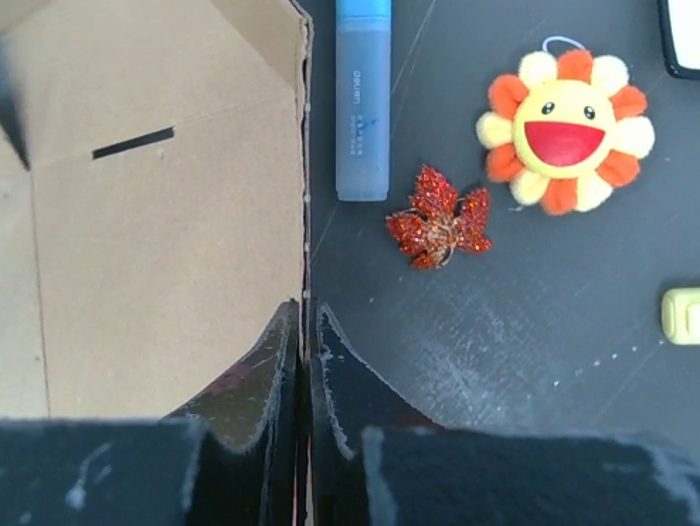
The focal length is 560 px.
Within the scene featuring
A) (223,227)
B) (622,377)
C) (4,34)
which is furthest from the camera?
(622,377)

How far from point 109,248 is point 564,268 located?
19.2 centimetres

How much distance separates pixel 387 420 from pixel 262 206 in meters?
0.11

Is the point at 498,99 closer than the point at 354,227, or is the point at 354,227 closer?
the point at 498,99

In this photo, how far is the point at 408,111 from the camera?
0.25m

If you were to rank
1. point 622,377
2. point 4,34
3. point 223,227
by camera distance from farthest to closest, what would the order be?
point 622,377, point 4,34, point 223,227

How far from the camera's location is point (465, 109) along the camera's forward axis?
247 mm

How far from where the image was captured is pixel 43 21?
8.44 inches

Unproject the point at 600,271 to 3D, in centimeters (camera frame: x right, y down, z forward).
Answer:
(11.0, 0.4, 25.1)

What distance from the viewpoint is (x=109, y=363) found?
0.20 metres

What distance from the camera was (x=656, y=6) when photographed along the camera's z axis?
23.6cm

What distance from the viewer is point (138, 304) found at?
0.654ft

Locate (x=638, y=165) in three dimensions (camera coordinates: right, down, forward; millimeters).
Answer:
(125, -43, 245)

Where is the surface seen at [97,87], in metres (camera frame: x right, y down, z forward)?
(-0.097, -0.067, 0.204)

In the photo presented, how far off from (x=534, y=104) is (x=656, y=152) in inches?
2.43

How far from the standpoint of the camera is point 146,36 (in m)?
0.19

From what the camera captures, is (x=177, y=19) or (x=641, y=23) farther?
(x=641, y=23)

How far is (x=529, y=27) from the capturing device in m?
0.24

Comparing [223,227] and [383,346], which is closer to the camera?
[223,227]

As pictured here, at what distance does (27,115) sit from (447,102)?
0.590 ft

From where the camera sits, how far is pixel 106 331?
20.4cm

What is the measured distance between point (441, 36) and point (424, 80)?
20 millimetres

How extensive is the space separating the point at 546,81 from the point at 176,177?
152mm
